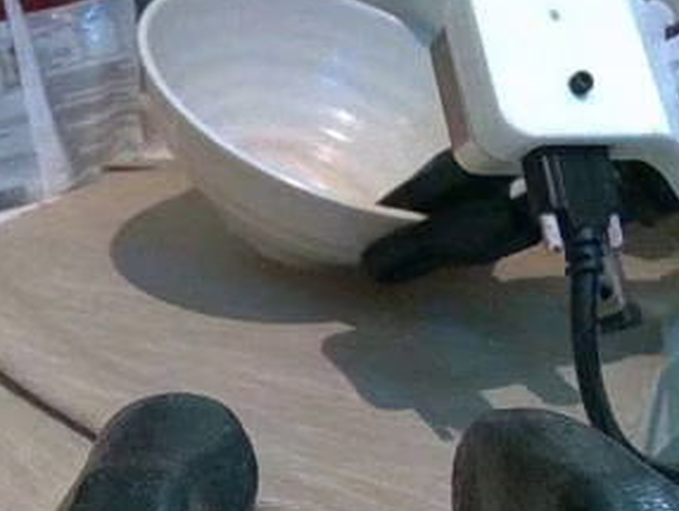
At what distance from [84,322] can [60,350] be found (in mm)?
34

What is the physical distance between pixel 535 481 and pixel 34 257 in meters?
0.375

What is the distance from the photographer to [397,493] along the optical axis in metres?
0.250

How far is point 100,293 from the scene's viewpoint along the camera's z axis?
1.260 ft

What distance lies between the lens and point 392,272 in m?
0.319

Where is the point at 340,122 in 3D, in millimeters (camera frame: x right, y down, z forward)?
(0, -58, 441)

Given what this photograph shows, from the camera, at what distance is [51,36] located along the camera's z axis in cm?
50.9

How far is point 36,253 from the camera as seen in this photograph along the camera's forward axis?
432 millimetres

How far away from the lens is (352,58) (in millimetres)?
445

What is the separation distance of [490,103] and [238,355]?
13.5cm

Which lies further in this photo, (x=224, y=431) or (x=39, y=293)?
(x=39, y=293)

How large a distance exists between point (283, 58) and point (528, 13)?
0.205 m

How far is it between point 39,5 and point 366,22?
0.585ft

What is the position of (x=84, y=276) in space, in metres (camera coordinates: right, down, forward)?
(-0.107, 0.009, 0.402)

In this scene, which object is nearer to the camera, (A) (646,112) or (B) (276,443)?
(A) (646,112)

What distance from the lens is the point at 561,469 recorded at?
0.267ft

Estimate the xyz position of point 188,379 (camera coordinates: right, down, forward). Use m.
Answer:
(-0.049, 0.041, 0.312)

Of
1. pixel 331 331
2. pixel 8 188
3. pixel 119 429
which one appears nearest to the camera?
pixel 119 429

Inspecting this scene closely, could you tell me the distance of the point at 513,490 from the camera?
9.0 cm

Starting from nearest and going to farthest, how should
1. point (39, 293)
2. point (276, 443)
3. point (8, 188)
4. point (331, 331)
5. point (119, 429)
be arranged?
point (119, 429) → point (276, 443) → point (331, 331) → point (39, 293) → point (8, 188)

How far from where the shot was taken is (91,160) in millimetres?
538

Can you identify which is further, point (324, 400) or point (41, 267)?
point (41, 267)

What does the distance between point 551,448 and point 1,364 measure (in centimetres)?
27.0
